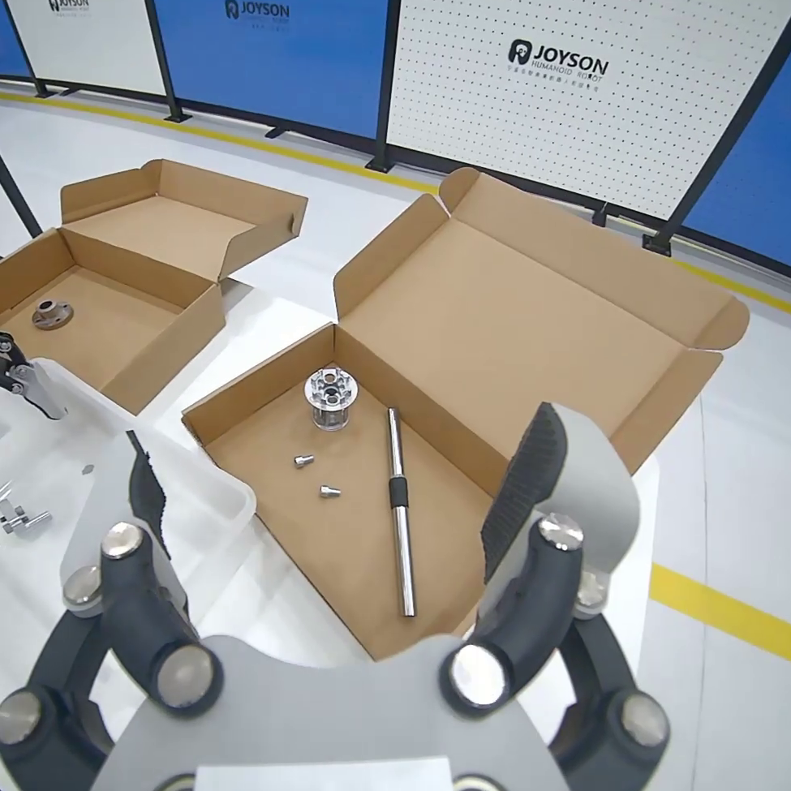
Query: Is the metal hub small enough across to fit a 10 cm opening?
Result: Yes
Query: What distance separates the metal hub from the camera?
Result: Approximately 41.5 cm
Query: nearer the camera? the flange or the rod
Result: The rod
